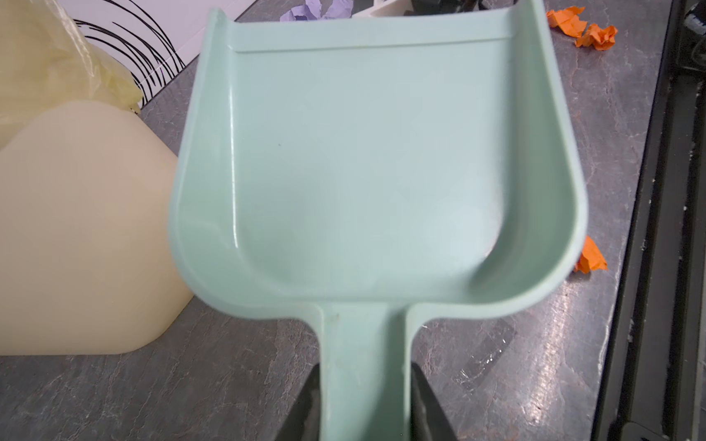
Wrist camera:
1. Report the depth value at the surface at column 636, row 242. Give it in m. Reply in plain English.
The distance from the camera to the surface at column 636, row 242 is 0.268 metres.
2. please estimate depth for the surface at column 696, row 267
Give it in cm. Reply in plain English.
From the viewpoint of this photo, the surface at column 696, row 267 is 24.7 centimetres away.
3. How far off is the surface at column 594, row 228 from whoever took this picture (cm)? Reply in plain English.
Looking through the camera, the surface at column 594, row 228 is about 28.1 centimetres away.
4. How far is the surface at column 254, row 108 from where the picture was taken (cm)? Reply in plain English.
From the viewpoint of this photo, the surface at column 254, row 108 is 13.1 centimetres away.
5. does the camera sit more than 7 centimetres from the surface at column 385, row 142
yes
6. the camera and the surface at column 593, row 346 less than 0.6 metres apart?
yes
